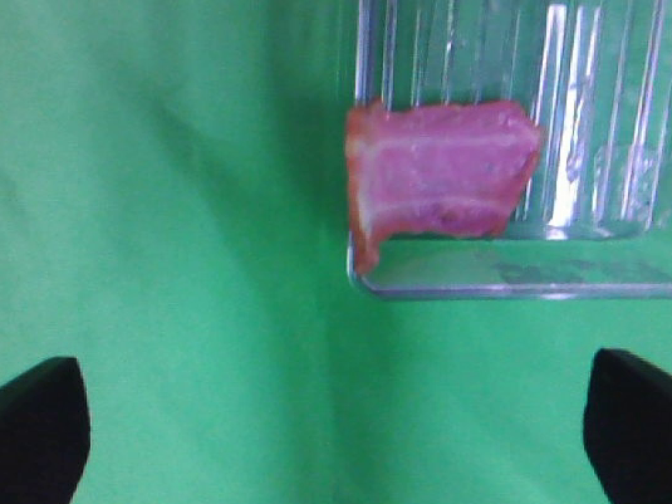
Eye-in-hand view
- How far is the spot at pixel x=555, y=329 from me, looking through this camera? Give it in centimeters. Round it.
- 25 cm.
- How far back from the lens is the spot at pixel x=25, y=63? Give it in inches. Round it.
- 8 in.
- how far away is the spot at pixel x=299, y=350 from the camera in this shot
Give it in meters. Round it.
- 0.24 m.
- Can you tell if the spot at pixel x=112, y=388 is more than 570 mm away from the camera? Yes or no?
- No.
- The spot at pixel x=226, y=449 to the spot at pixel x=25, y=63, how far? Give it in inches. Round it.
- 6 in.
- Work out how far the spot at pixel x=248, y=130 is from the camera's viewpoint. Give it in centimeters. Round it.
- 22 cm.
